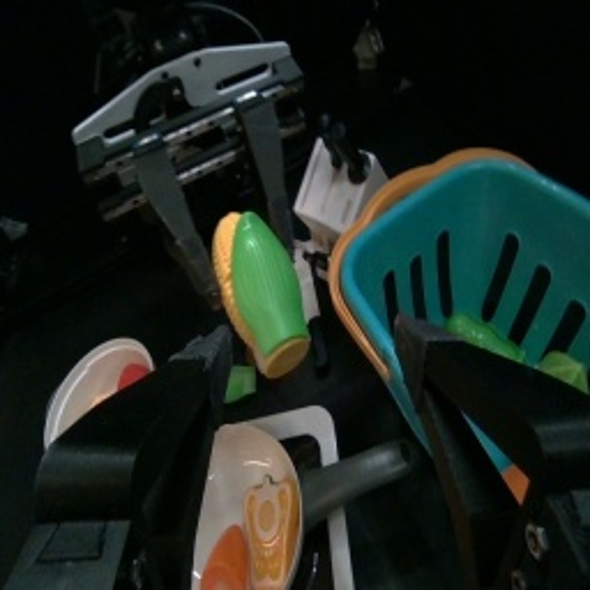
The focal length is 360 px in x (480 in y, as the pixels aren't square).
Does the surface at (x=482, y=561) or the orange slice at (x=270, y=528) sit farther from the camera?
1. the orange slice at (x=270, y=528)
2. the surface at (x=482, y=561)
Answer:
1. the orange slice at (x=270, y=528)
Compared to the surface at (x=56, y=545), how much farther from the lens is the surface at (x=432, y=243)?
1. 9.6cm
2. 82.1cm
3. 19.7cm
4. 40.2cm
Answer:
3. 19.7cm
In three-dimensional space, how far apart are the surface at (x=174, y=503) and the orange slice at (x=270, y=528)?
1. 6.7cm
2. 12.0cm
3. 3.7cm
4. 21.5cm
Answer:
2. 12.0cm
